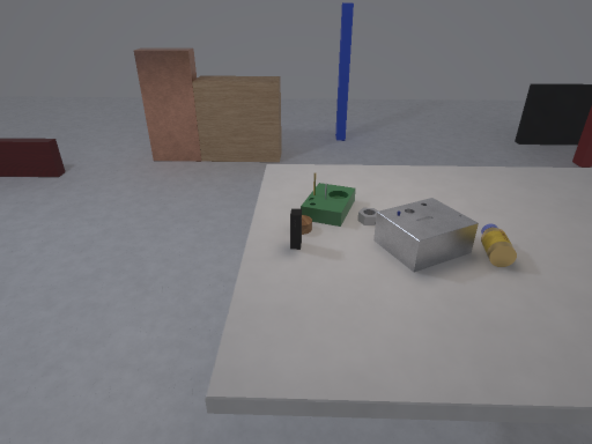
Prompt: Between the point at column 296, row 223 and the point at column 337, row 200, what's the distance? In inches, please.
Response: About 6.4 inches

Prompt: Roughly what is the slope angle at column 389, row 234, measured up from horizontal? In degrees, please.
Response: About 90°

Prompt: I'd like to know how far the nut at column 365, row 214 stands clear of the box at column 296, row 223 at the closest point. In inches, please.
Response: About 5.6 inches

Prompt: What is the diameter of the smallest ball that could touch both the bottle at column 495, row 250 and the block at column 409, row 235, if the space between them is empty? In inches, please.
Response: About 0.7 inches

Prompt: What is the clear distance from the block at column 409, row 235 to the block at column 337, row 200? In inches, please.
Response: About 3.0 inches

